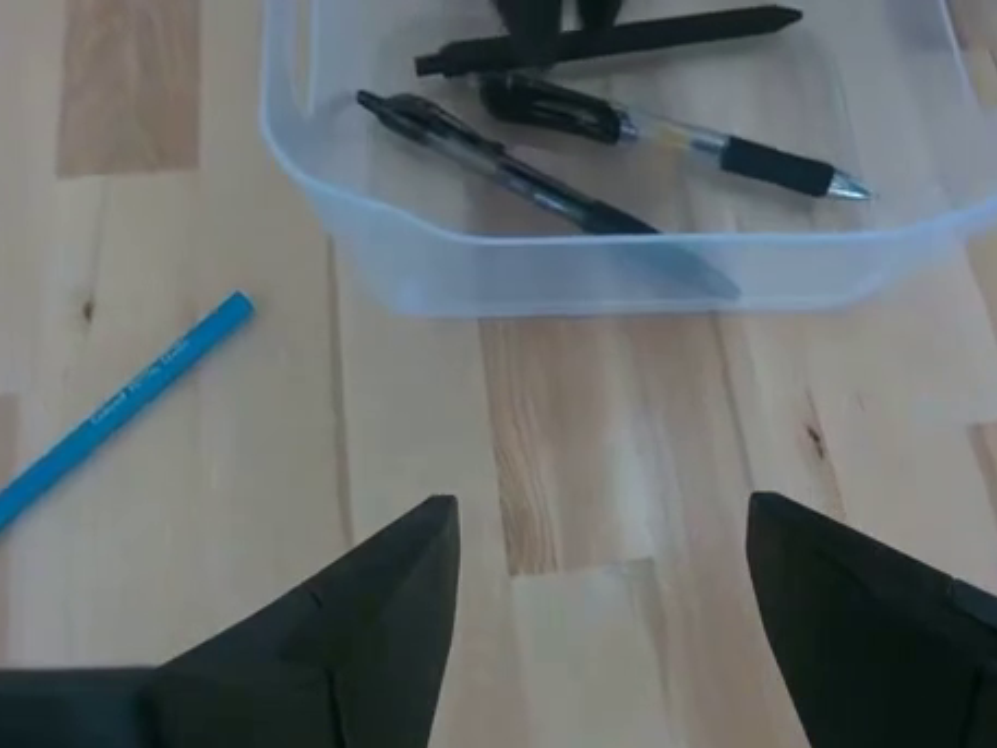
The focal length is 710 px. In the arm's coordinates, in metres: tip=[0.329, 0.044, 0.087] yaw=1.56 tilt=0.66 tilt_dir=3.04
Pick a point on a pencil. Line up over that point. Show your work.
Pencil: pixel (42, 480)
Where the gripper would land: (544, 563)
Error right in the picture ~ -0.143 m
Error up in the picture ~ 0.019 m
Picture right, in the arm's axes = (cos(yaw), sin(yaw)) = (cos(1.56), sin(1.56)) = (0.011, 1.000)
Picture up, in the arm's axes = (-sin(yaw), cos(yaw)) = (-1.000, 0.011)
Move = error right * picture right + error up * picture up = -0.143 * (0.011, 1.000) + 0.019 * (-1.000, 0.011) = (-0.021, -0.143) m
New position = tip + move = (0.329, 0.044) + (-0.021, -0.143) = (0.308, -0.099) m
Length of the move = sqrt((-0.021)**2 + (-0.143)**2) = 0.145 m
Already lined up (within 0.02 m)? 0.145 >= 0.02, so no
